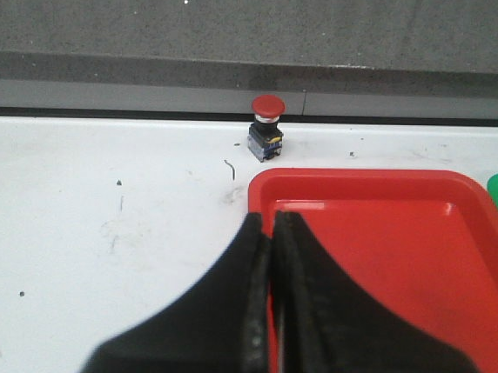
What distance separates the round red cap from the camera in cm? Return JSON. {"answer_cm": 48}
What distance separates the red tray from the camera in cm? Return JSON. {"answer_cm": 45}
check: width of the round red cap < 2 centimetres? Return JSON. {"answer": false}
